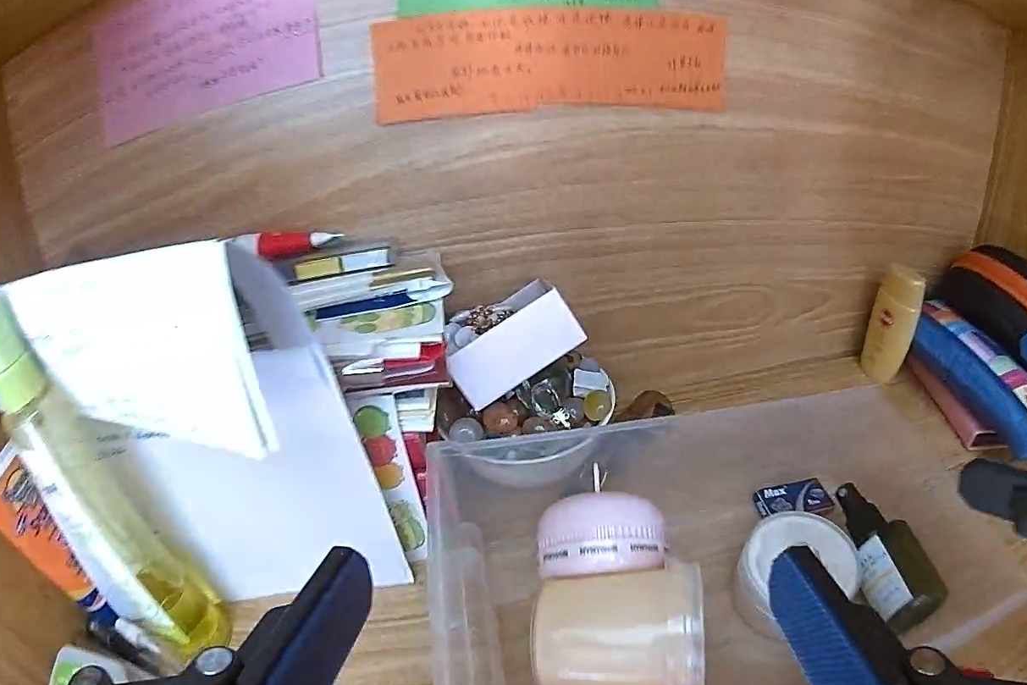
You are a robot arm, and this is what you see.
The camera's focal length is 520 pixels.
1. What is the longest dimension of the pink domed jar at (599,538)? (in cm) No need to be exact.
6 centimetres
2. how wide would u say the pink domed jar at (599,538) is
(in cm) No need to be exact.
4 centimetres
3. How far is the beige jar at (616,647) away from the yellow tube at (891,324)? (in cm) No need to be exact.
35 centimetres
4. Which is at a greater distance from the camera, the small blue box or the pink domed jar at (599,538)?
the small blue box
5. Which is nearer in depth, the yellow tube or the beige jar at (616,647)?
the beige jar
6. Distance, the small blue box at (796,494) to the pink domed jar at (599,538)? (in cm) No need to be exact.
15 centimetres
